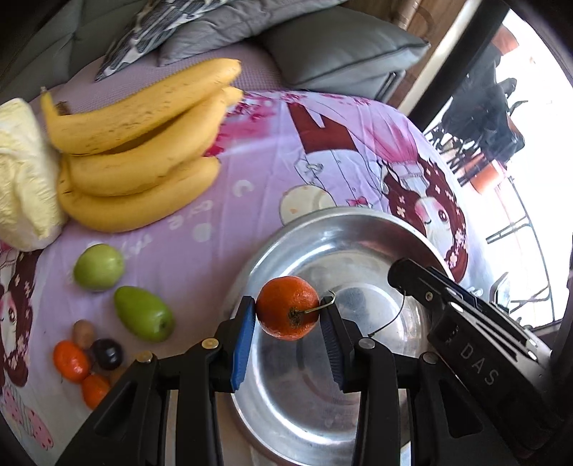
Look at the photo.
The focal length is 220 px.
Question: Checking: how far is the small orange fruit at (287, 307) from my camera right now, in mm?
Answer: About 110 mm

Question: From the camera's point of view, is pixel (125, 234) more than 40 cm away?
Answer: No

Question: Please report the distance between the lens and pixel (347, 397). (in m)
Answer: About 0.154 m

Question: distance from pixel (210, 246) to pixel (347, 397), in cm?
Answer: About 17.8 cm

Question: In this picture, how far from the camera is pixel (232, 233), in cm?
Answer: About 18.4 cm

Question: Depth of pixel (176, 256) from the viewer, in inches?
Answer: About 6.7 in

